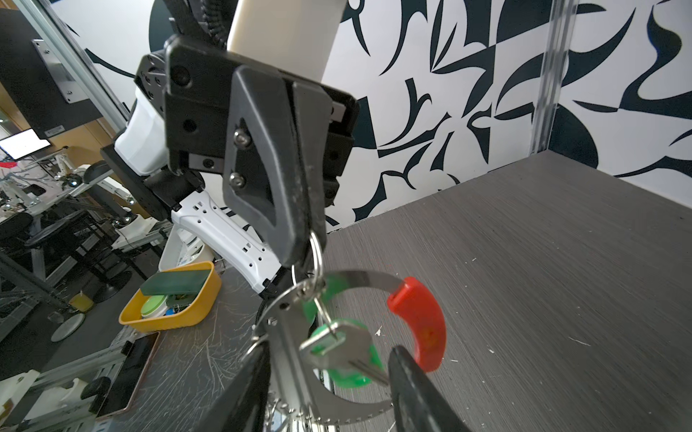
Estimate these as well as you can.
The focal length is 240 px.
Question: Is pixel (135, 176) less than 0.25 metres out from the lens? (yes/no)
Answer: no

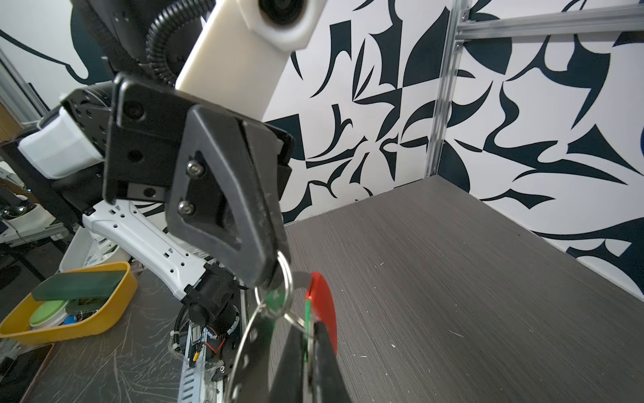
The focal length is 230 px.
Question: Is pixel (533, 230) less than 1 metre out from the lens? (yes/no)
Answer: yes

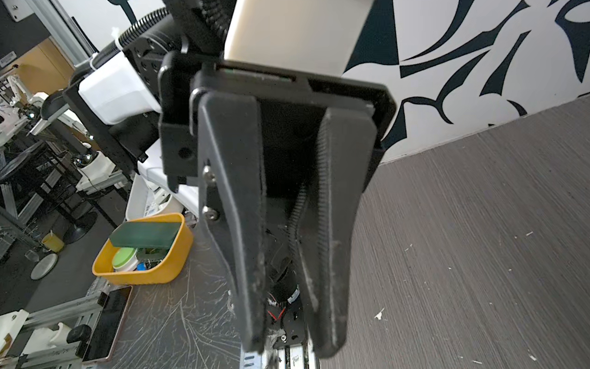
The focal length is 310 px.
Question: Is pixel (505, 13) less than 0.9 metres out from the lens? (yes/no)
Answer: yes

